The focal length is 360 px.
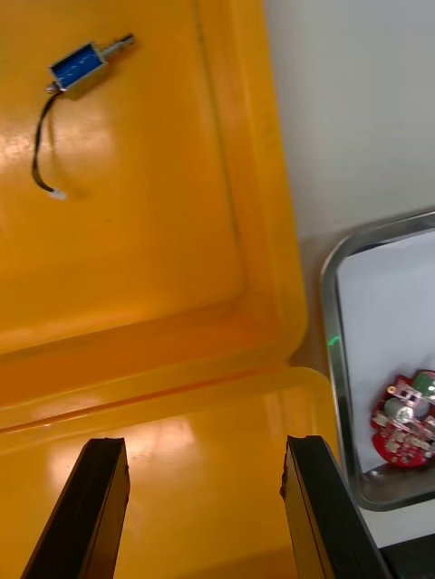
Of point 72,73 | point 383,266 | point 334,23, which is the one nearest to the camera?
point 72,73

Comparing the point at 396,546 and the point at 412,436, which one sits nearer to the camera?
the point at 412,436

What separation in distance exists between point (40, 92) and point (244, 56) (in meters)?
0.130

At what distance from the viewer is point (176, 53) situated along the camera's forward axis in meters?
0.217

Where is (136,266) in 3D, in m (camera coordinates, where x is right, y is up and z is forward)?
(-0.051, 0.010, 0.251)

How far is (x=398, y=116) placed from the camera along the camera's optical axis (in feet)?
0.806

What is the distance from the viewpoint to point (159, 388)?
0.208m

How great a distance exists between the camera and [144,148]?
231 mm

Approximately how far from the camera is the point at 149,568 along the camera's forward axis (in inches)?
13.17

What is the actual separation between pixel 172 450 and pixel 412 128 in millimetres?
310

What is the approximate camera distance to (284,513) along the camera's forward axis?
33.6cm

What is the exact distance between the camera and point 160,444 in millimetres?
296

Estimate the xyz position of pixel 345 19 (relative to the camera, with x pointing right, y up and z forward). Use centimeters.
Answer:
(8.7, 16.7, 22.5)

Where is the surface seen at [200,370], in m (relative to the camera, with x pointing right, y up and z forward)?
(-0.005, -0.052, 0.208)

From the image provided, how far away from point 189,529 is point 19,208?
31.3 cm

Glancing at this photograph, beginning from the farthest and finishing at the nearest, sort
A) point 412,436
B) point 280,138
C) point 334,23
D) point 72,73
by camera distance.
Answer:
point 412,436 → point 334,23 → point 72,73 → point 280,138

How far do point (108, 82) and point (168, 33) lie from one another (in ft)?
0.153

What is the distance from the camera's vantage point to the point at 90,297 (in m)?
0.254

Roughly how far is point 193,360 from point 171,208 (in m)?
0.104

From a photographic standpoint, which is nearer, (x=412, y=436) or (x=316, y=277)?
(x=316, y=277)

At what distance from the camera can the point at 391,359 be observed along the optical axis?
0.976 feet
